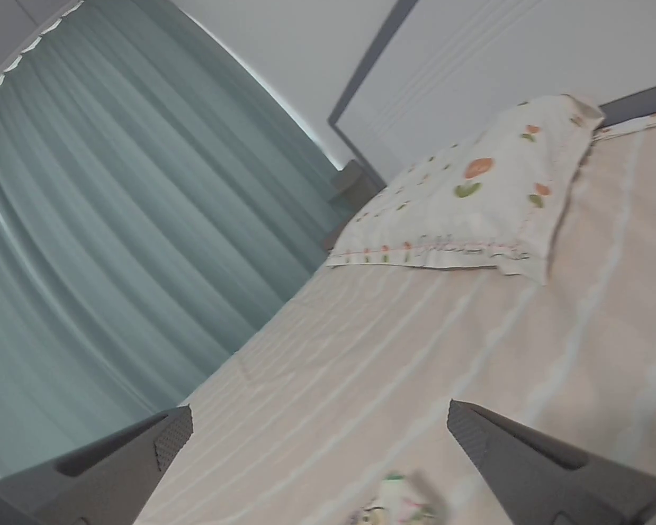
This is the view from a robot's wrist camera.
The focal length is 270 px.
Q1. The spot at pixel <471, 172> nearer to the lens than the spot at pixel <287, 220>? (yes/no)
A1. yes

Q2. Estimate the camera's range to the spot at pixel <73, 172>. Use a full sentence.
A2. The camera sees the spot at pixel <73, 172> at a depth of 1077 mm.

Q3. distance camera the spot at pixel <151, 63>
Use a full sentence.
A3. The estimated depth of the spot at pixel <151, 63> from the camera is 1169 mm.

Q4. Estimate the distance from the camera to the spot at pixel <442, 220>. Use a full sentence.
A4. Looking through the camera, the spot at pixel <442, 220> is about 381 mm away.

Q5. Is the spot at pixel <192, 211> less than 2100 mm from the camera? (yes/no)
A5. yes

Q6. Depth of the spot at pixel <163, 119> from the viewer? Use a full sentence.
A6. The camera depth at the spot at pixel <163, 119> is 1213 mm.

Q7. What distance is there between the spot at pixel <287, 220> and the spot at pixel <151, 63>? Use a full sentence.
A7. The distance of the spot at pixel <287, 220> from the spot at pixel <151, 63> is about 1231 mm.

